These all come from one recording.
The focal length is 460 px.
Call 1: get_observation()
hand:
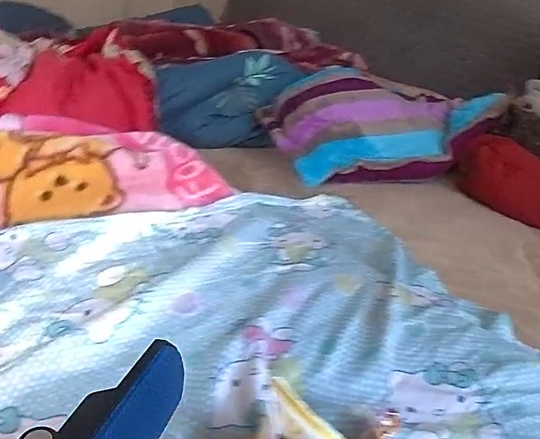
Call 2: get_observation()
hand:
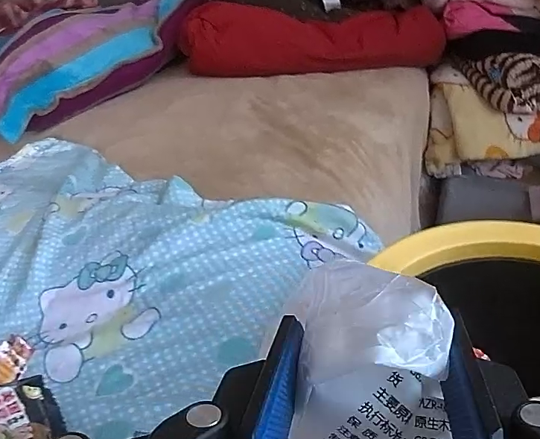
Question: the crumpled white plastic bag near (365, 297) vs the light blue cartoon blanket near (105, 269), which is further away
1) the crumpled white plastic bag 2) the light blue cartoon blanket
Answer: 2) the light blue cartoon blanket

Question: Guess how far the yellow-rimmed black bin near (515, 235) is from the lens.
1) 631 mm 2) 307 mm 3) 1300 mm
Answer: 2) 307 mm

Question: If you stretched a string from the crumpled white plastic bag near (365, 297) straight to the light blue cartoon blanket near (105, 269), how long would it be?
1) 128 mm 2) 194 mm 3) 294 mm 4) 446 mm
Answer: 3) 294 mm

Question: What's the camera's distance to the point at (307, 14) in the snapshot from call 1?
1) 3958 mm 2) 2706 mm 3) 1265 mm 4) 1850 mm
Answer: 4) 1850 mm

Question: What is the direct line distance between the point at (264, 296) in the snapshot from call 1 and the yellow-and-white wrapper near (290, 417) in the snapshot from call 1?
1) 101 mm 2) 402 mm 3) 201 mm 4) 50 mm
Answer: 3) 201 mm

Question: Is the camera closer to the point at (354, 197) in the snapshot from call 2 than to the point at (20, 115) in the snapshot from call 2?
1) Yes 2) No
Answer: 1) Yes

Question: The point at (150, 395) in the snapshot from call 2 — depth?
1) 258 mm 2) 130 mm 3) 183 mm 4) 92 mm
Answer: 1) 258 mm

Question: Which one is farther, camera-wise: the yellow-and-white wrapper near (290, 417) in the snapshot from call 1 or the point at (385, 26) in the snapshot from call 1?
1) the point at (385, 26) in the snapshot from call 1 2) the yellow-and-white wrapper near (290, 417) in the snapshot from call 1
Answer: 1) the point at (385, 26) in the snapshot from call 1

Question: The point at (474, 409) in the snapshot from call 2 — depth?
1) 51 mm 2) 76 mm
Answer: 2) 76 mm

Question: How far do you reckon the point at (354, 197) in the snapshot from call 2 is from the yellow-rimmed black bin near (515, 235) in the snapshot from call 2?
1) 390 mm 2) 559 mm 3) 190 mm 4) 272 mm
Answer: 3) 190 mm

